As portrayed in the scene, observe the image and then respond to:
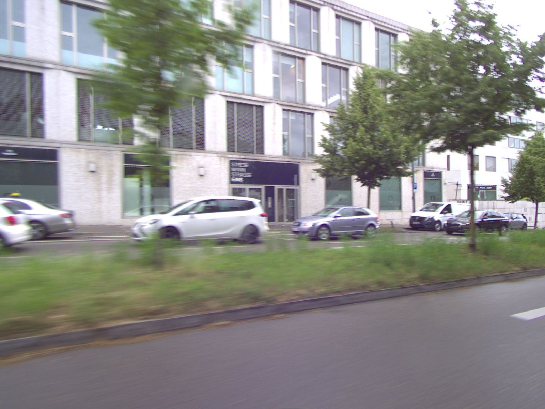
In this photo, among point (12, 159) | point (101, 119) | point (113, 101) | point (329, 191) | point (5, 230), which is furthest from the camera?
point (329, 191)

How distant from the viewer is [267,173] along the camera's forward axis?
23.7 metres

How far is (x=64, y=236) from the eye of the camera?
41.5 feet

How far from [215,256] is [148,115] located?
2.67m

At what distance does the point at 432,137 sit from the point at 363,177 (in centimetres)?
1100

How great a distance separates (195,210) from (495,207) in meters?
36.9

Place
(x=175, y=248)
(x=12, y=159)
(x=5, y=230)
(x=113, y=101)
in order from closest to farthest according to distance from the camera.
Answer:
(x=113, y=101) < (x=175, y=248) < (x=5, y=230) < (x=12, y=159)

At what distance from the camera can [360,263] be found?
6.68 metres

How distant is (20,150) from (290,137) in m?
18.0

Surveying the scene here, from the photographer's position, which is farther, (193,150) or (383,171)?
(193,150)

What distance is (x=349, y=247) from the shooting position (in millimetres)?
7718

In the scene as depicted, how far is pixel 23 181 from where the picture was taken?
58.5 ft

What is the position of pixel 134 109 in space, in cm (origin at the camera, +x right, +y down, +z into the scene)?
(-210, -139, 526)

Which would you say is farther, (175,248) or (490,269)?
(490,269)

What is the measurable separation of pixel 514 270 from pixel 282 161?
17815 millimetres

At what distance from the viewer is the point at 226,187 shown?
22307 mm

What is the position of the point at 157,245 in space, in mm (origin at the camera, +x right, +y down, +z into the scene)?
(-1871, 645, 5601)

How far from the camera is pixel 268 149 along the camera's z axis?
78.0 ft

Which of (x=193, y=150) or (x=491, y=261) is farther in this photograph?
(x=193, y=150)

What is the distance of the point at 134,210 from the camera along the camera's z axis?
2010cm

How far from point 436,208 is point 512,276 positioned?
1432 centimetres

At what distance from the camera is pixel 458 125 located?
8374 millimetres

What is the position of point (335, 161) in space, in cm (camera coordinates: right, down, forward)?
(369, -241, 1957)
